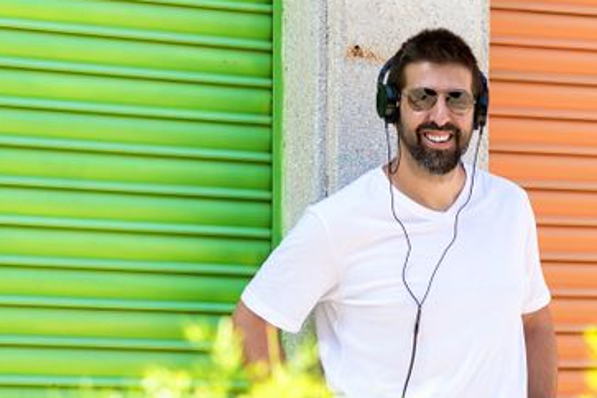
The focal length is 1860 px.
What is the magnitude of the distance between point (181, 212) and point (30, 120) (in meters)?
0.65

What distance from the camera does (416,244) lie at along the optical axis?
5880 millimetres

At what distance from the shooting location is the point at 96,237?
6.33 m

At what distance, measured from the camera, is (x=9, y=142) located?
20.3ft

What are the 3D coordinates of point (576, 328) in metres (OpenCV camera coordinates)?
(1.09, 0.50, 7.34)

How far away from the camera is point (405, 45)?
6.00 m

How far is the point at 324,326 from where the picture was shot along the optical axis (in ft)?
19.9

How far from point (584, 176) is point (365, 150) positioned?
1225mm

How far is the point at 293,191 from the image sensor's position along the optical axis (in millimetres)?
6594

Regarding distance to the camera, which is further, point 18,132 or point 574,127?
point 574,127

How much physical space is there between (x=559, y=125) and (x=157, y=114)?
1734 millimetres

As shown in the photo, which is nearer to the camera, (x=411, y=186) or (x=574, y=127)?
(x=411, y=186)

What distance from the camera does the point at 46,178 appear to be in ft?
20.5

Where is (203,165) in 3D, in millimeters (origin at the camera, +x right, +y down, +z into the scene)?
(-338, -120, 6580)

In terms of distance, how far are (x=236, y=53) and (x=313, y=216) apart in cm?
100

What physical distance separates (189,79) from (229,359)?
3442 mm

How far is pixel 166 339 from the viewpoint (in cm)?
647

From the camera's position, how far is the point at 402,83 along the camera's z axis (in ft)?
19.6

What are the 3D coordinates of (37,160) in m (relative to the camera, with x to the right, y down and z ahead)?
(-0.88, -0.13, 6.25)

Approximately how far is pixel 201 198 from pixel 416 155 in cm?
101

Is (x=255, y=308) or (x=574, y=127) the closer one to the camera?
(x=255, y=308)
